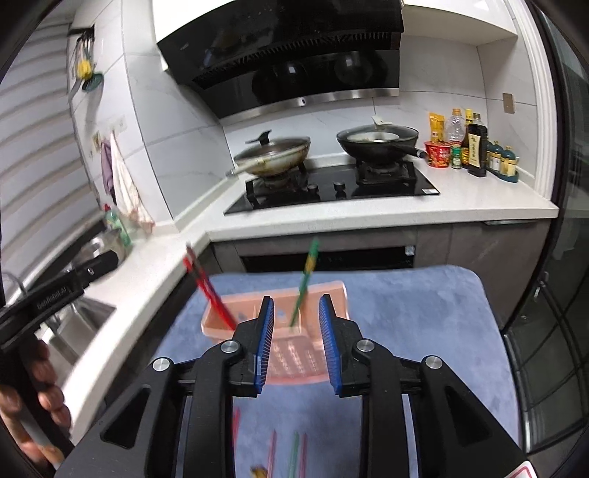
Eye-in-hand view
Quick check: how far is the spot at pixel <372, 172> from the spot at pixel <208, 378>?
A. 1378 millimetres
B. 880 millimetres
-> B
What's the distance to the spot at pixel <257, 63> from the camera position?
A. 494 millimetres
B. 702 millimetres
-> B
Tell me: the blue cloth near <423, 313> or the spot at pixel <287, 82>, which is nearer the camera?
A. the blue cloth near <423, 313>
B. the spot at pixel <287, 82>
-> A
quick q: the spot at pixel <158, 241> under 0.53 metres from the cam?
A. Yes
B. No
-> B
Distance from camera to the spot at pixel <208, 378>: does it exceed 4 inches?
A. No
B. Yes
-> A
